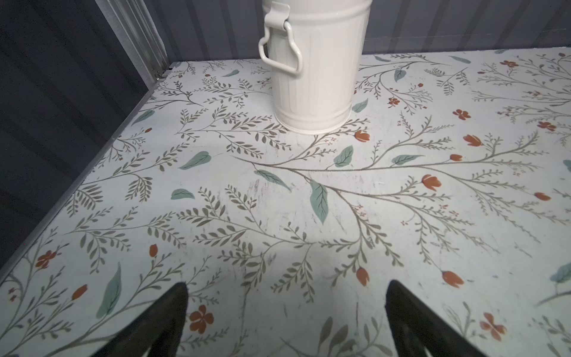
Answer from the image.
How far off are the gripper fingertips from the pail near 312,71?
Roughly 0.153 m.
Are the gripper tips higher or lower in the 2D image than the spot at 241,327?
Higher.
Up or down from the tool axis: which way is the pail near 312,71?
Up.
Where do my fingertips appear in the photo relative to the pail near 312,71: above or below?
Below.
